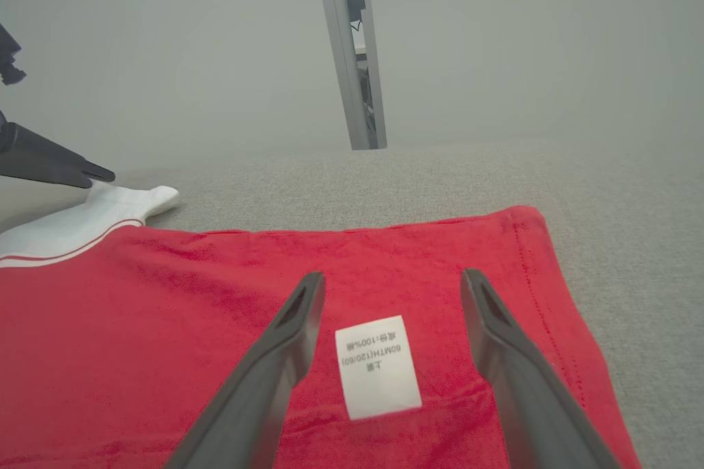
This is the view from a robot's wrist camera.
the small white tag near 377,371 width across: 0.024 m
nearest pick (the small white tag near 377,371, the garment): the small white tag
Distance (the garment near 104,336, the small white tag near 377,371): 0.152 m
